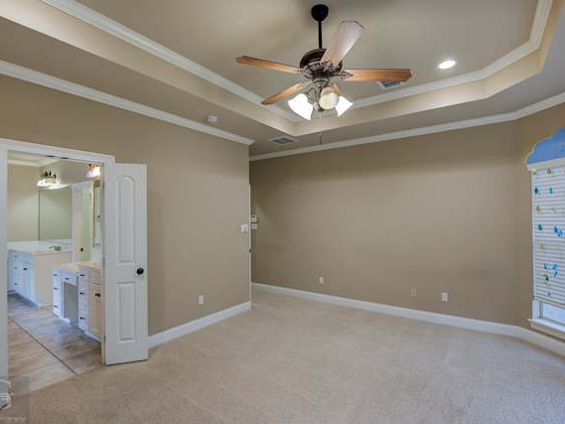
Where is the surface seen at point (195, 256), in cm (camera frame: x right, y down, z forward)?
(-121, 62, 405)

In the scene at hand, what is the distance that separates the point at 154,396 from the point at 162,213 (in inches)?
78.1

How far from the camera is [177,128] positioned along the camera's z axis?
383 centimetres

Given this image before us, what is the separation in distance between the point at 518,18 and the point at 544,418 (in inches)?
124

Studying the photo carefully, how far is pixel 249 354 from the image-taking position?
10.6 feet

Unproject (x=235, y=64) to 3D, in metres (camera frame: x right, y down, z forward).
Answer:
(-0.48, -1.54, 3.01)

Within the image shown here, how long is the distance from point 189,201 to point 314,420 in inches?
115

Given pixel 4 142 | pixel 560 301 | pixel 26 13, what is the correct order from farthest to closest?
pixel 560 301, pixel 4 142, pixel 26 13

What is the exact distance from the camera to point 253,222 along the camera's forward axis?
20.5 feet

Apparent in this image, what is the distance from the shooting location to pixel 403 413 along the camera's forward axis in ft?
7.31

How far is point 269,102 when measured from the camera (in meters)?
2.63

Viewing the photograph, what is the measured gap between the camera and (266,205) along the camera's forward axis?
606cm

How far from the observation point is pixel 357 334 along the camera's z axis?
12.4 ft

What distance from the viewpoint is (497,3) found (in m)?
2.13

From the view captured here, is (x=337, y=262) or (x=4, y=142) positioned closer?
(x=4, y=142)

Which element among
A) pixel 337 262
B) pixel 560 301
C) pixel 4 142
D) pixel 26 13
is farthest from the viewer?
pixel 337 262

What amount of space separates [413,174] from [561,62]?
2127 millimetres

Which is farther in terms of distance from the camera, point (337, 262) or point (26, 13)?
point (337, 262)

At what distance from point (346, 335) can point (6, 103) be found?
4254 millimetres

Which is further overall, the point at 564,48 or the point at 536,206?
the point at 536,206

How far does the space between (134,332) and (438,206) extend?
4242 mm

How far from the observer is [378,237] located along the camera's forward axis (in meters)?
4.66

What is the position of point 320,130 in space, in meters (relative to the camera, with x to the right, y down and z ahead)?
(0.58, -1.24, 4.34)
